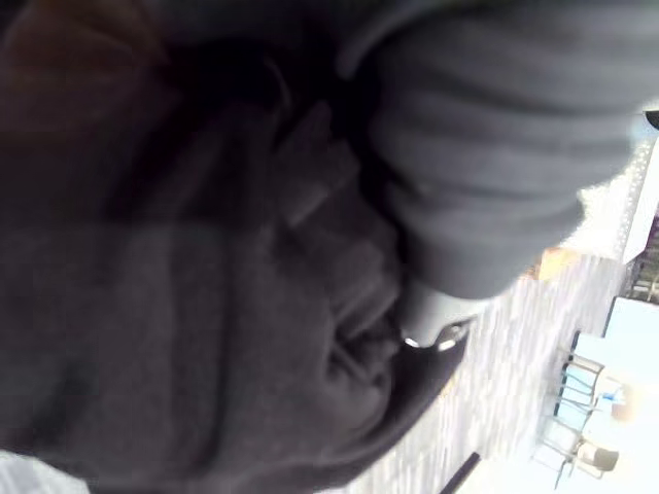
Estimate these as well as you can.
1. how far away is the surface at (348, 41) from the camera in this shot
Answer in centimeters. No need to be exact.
5 cm
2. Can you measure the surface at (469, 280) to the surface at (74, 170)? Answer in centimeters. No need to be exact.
9 cm
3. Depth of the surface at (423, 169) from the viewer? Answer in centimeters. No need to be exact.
6 cm
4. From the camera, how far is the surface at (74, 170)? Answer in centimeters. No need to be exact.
7 cm
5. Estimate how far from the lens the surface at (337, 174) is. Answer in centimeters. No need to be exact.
7 cm
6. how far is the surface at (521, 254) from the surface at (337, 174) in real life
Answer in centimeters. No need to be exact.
4 cm
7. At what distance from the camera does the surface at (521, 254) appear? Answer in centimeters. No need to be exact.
7 cm
